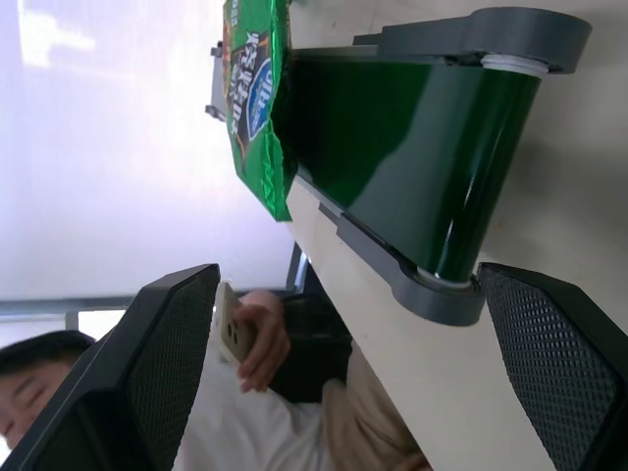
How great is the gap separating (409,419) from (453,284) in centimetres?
17.9

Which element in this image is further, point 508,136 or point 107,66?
point 107,66

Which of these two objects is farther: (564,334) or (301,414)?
(301,414)

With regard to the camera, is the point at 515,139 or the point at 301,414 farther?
the point at 301,414

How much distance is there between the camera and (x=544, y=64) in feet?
0.358

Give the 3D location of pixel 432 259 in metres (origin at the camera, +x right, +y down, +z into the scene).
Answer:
(0.043, 0.007, 0.139)

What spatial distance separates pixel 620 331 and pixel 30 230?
1123mm

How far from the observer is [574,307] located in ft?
0.232

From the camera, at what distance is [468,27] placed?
119 mm

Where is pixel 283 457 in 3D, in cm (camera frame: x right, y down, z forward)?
(-4.7, 35.7, 62.5)

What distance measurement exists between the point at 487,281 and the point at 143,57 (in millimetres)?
926

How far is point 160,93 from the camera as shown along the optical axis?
2.826ft

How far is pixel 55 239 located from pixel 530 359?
1102 millimetres

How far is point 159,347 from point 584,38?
0.133 m

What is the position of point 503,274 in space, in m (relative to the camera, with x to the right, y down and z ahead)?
(0.045, 0.008, 0.091)

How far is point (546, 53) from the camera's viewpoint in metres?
0.105

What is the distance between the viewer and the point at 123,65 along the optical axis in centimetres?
82.4

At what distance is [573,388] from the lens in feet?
0.217

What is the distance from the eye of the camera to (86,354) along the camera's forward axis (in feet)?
0.213

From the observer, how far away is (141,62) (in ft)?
2.721

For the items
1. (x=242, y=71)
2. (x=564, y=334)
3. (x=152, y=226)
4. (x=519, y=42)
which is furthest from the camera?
(x=152, y=226)

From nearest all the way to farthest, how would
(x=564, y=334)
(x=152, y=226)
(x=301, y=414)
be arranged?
1. (x=564, y=334)
2. (x=301, y=414)
3. (x=152, y=226)
